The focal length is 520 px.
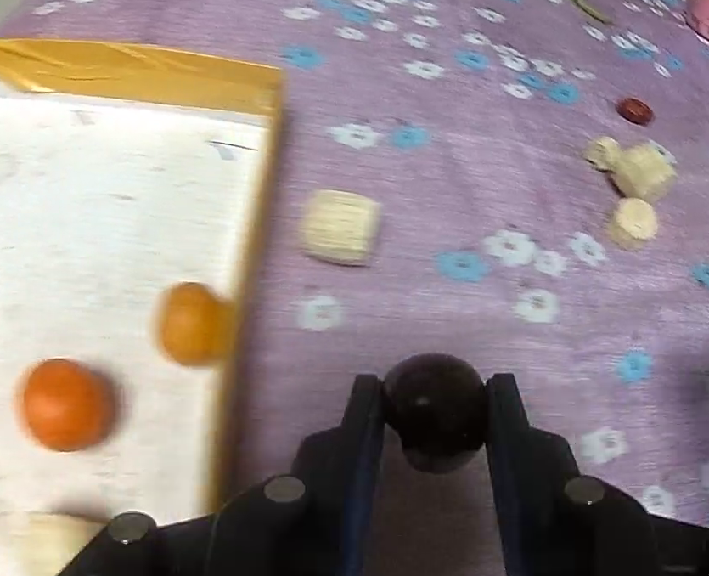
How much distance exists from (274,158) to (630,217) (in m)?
0.199

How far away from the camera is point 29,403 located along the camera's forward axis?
152 mm

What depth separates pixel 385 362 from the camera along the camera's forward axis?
21.4 cm

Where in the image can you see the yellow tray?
(261, 214)

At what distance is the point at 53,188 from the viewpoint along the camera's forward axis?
232mm

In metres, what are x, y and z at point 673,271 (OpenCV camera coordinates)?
(0.183, -0.007, 0.261)

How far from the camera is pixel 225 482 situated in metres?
0.178

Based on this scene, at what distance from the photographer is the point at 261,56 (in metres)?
0.319

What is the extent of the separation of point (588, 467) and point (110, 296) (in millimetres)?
215

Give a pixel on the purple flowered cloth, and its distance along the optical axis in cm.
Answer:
(525, 53), 37.1 cm

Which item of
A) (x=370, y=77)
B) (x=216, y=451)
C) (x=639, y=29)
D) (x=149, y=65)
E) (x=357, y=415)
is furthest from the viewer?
(x=639, y=29)

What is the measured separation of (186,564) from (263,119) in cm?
24.5

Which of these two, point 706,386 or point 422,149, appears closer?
point 706,386

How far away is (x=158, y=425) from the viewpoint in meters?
0.185

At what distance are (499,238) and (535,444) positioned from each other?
183mm

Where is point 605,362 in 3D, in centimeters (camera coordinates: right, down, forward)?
(11.7, 3.7, 22.4)

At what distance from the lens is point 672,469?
0.641ft

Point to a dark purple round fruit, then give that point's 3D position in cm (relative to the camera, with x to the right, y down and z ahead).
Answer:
[437,426], at (1.7, 2.9, 10.5)

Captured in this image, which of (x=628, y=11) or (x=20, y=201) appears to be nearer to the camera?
(x=20, y=201)

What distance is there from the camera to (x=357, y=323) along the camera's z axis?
222mm
